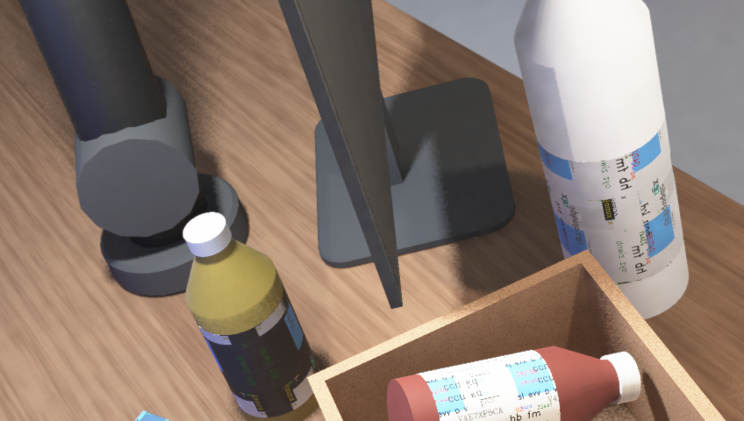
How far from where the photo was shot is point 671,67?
267.9cm

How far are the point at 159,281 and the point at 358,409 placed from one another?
316 mm

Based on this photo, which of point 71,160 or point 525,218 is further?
point 71,160

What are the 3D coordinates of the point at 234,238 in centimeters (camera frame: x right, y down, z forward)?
(-11.9, 2.4, 110.5)

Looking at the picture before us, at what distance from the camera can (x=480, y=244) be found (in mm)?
1043

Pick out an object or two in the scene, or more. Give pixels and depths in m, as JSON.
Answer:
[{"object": "bottle", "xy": [518, 388], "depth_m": 0.734}]

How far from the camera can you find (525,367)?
74.4cm

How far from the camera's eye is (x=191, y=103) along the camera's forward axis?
1321mm

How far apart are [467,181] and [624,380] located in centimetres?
35.9

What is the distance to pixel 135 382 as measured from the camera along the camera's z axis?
40.47 inches

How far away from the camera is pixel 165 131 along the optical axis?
1031mm

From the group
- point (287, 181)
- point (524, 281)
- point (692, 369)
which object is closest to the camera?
point (524, 281)

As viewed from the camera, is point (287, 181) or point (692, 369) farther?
point (287, 181)

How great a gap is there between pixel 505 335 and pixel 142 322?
0.374 meters

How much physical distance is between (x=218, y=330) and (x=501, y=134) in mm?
375

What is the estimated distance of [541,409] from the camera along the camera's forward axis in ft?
2.413

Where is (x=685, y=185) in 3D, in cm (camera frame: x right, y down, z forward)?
(25.4, -2.0, 103.0)

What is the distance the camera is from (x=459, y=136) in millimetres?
1142
